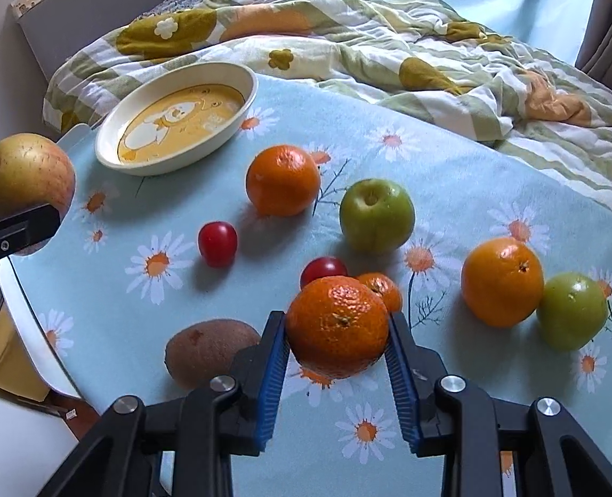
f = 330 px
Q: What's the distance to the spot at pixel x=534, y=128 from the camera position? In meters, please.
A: 0.578 meters.
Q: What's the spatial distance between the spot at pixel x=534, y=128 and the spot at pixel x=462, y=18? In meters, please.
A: 0.633 meters.
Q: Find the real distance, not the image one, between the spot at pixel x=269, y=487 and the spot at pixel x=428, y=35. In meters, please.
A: 1.137 meters.
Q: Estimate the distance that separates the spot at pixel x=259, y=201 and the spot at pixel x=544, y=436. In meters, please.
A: 0.224 meters.
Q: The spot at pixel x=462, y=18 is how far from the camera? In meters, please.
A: 0.870 meters.
